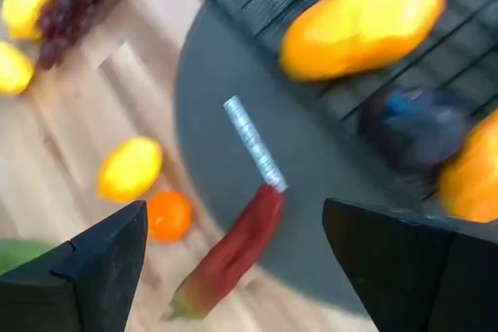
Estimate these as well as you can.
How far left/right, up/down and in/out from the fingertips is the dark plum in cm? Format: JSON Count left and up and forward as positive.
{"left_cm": -12.0, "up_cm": 0.4, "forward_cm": 9.4}
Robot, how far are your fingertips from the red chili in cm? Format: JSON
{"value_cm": 14.8}
